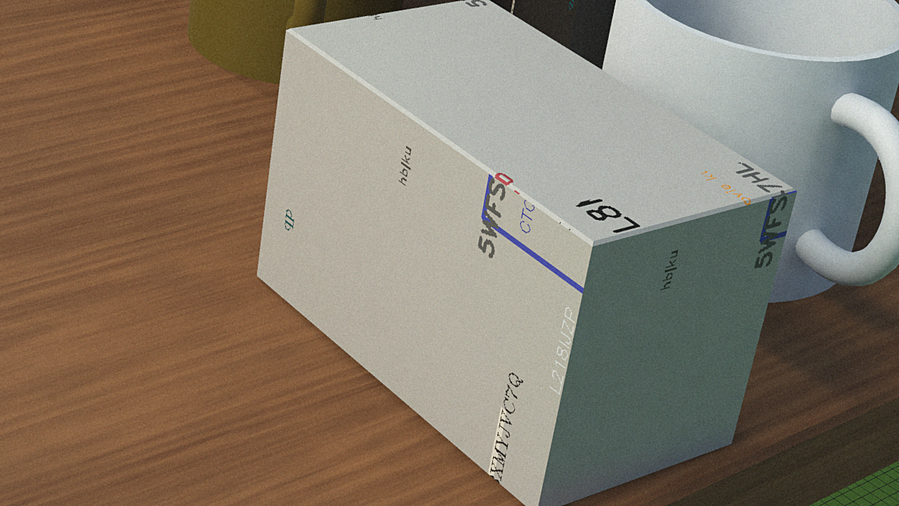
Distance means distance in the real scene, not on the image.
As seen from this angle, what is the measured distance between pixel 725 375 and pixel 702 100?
0.10m

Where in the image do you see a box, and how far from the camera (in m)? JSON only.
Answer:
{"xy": [519, 244], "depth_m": 0.485}

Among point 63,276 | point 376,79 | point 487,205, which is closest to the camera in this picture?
point 487,205

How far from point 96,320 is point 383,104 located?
101 mm

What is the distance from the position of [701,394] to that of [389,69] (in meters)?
0.12

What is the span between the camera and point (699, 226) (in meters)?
0.49

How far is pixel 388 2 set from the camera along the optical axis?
69.8 cm

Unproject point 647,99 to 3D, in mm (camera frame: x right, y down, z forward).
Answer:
(52, -40, 538)

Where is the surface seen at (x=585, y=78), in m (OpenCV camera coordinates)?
(0.036, -0.046, 0.544)

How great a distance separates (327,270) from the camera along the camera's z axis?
0.55m

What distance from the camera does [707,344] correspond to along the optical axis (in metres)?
0.51

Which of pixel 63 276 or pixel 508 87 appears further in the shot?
pixel 63 276

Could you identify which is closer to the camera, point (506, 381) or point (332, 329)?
point (506, 381)

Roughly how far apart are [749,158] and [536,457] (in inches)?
5.33

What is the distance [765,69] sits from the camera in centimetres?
57.4

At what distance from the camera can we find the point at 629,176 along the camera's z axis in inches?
19.55

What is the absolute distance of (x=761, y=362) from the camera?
581mm

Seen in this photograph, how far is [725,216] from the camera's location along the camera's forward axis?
1.611 ft
